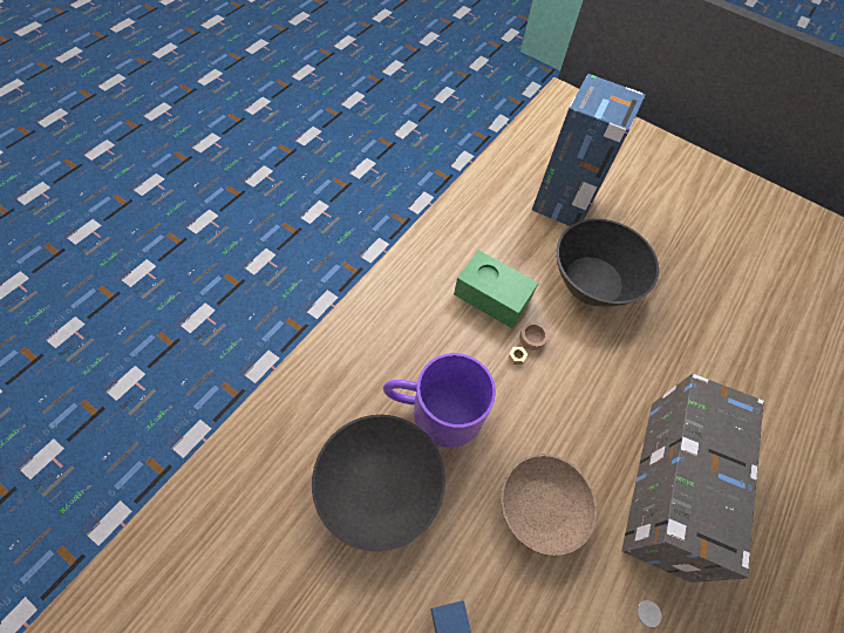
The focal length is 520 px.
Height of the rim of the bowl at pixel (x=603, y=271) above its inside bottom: 49 mm
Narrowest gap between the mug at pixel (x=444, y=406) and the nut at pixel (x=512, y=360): 61 mm
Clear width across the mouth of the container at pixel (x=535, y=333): 25 mm
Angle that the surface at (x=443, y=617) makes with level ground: 0 degrees
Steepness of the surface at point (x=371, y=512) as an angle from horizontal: 1 degree
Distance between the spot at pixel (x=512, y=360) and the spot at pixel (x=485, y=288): 94 mm
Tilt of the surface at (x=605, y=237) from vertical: 27 degrees
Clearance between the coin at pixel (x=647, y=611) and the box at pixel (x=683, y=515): 33 mm
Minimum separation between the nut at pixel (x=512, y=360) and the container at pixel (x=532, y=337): 7 mm
